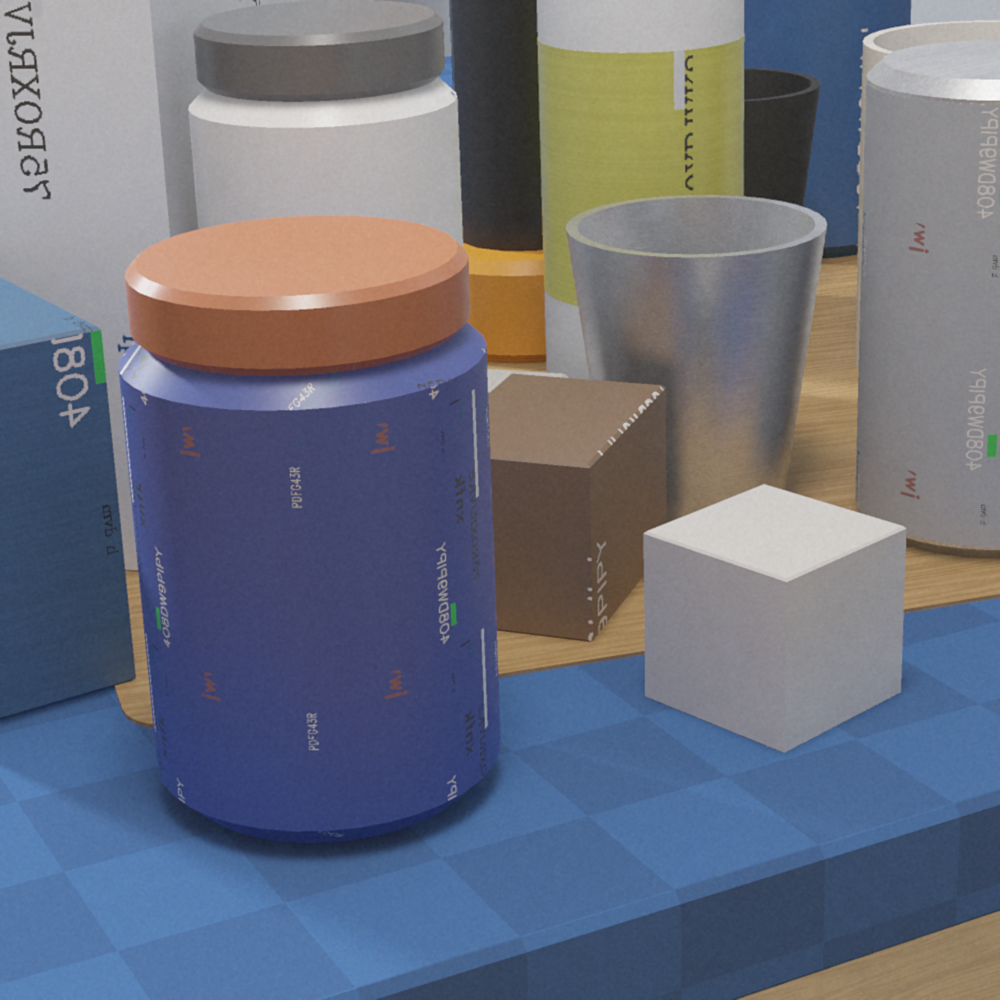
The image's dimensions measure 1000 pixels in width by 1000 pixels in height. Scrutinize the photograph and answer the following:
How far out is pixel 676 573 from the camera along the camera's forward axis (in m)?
0.481

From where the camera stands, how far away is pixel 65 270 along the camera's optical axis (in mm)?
550

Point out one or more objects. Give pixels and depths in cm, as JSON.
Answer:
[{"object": "cube", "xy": [774, 615], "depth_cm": 46.3}, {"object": "jar", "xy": [313, 523], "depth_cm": 41.1}]

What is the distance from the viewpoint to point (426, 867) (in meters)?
0.433

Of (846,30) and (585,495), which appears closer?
(585,495)

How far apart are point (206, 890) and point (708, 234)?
267 millimetres

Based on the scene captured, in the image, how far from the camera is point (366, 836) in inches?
17.37

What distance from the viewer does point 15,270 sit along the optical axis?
552 mm

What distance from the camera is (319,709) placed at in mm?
424

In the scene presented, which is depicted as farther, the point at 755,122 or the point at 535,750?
the point at 755,122

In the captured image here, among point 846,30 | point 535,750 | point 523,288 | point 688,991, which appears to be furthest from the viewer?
point 846,30

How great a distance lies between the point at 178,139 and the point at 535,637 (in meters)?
0.151

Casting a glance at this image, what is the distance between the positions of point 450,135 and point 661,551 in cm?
11.7

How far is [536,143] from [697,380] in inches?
7.11

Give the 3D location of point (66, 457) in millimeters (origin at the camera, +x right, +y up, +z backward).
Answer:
(-95, 9, -488)

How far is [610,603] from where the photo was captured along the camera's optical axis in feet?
1.759

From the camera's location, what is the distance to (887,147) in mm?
544

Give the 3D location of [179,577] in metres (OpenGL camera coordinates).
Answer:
(-0.061, -0.015, -0.424)
